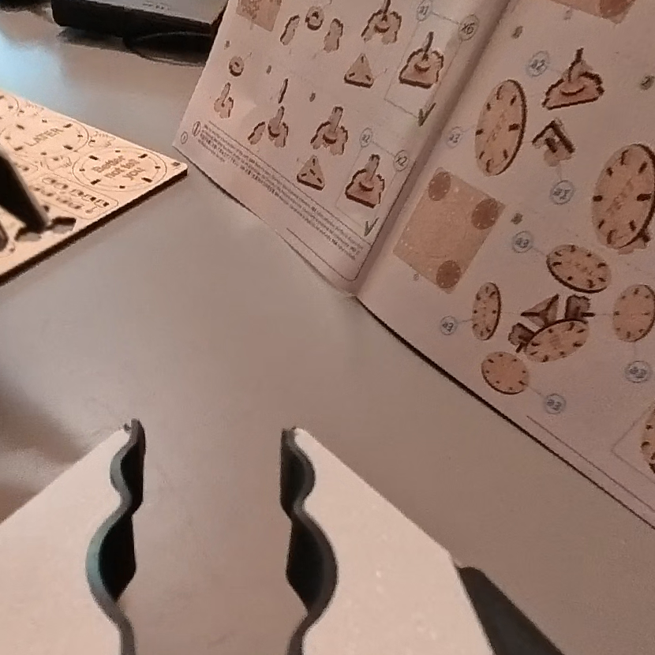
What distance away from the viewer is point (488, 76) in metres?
0.286

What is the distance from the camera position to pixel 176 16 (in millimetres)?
534

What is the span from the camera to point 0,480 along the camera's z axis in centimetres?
20.1

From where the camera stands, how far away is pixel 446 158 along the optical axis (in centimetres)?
29.5

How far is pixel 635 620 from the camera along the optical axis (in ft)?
0.667

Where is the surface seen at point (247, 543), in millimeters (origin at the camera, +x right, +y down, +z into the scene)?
(-26, 72, 199)

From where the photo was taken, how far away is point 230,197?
0.383m

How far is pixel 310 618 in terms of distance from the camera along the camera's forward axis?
9.1 centimetres

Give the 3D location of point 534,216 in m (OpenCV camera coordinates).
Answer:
(0.072, -0.035, 0.270)

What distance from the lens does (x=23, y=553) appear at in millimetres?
82

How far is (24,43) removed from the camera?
0.528 metres
